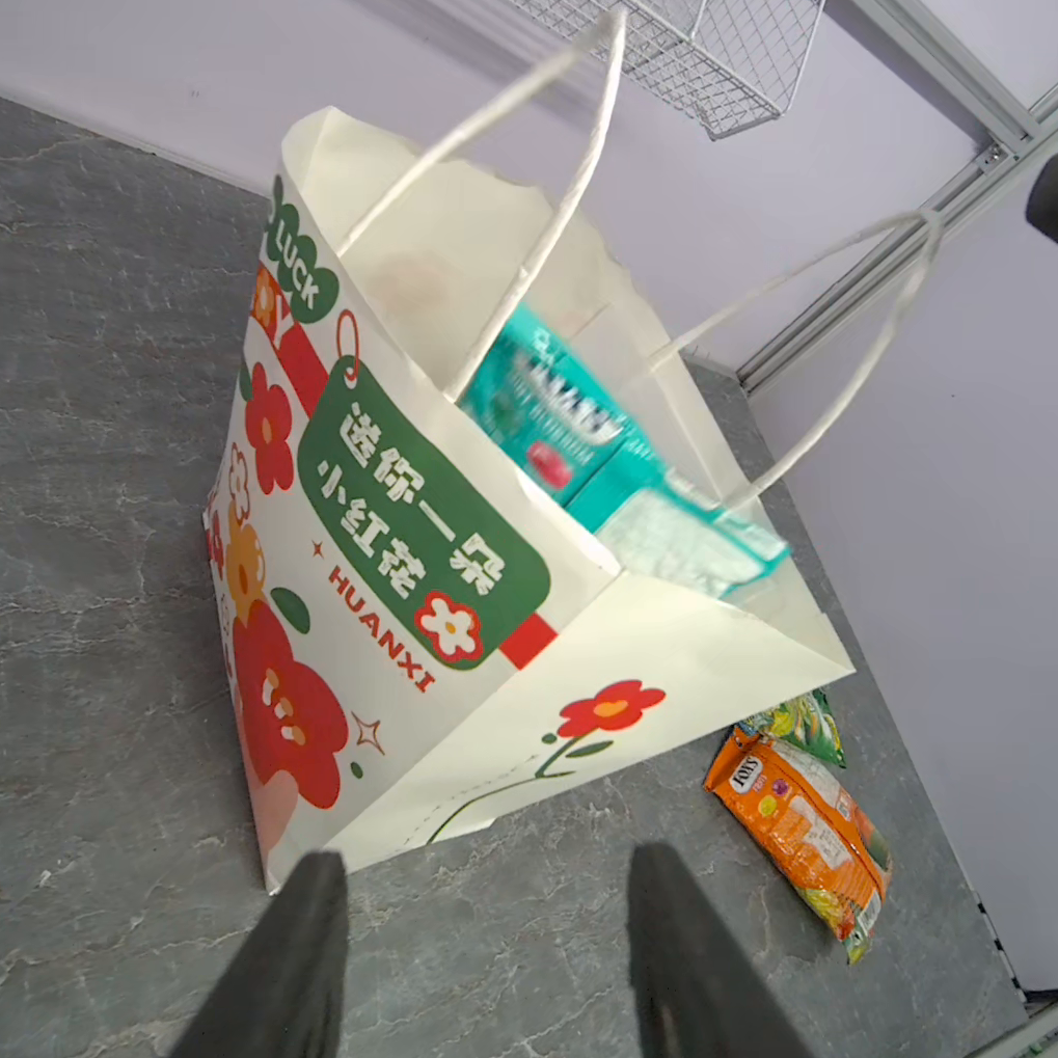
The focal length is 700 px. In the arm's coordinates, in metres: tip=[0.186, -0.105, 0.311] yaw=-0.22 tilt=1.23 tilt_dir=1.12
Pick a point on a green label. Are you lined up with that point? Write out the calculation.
Green label: at (454, 572)
Spot straight below the gripper: (84, 1054)
Offset right in the picture ≈ 0.036 m
Offset up in the picture ≈ 0.098 m
Picture right, in the arm's axes = (cos(yaw), sin(yaw)) = (cos(-0.22), sin(-0.22)) = (0.976, -0.218)
Picture up, in the arm's axes = (-sin(yaw), cos(yaw)) = (0.218, 0.976)
Move = offset right × picture right + offset up × picture up = 0.036 × (0.976, -0.218) + 0.098 × (0.218, 0.976) = (0.056, 0.088) m
New position = tip + move = (0.186, -0.105) + (0.056, 0.088) = (0.242, -0.017) m
Length of the move = √(0.056² + 0.088²) = 0.104 m
Lined up (within 0.02 m)? 0.104 ≥ 0.02, so no
